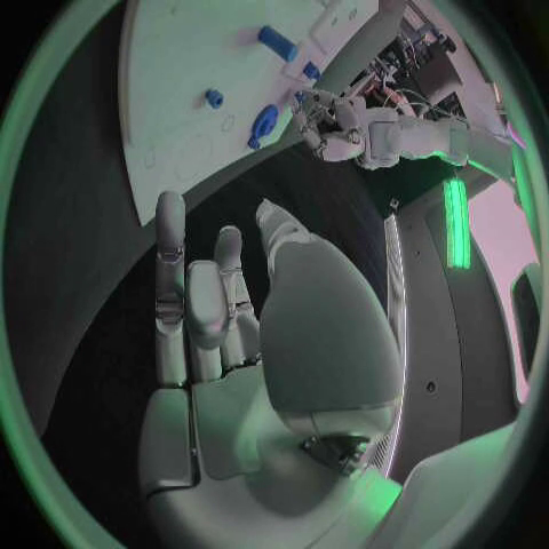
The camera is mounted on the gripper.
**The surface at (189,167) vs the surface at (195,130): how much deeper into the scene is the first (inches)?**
1.7 inches.

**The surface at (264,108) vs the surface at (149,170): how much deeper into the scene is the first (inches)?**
3.5 inches.

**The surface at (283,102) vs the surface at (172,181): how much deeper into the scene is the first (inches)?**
2.6 inches.

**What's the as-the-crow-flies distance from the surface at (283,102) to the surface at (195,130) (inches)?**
8.0 inches.

